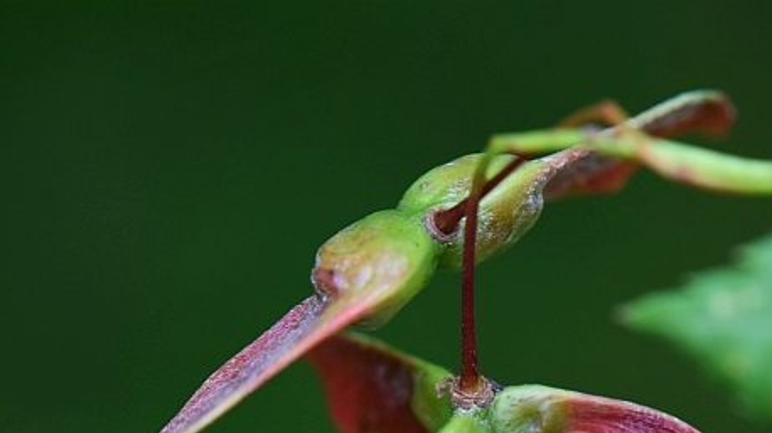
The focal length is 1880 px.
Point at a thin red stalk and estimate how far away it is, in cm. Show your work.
Pixel: (469, 275)
Edge pixels: (462, 390), (514, 157)
Size in the image = √((514 − 462)² + (390 − 157)²) = 239 px
Real size ≈ 1.2 cm
Distance = focal length × real size ÷ size in the image = 1880 × 1.2 ÷ 239 = 9.4 cm
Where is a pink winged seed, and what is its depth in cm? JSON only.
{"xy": [226, 390], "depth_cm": 8.4}
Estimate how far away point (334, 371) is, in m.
0.107
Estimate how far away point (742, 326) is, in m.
0.071
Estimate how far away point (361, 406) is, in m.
0.108
